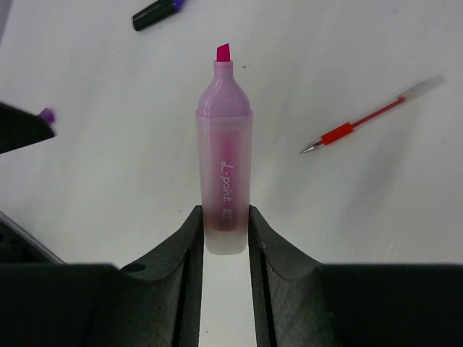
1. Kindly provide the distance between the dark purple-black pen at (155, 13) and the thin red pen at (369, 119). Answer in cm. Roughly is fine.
30 centimeters
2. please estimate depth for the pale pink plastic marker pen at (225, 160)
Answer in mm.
It's about 123 millimeters away.
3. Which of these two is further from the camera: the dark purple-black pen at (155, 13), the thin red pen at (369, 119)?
The dark purple-black pen sits farther back.
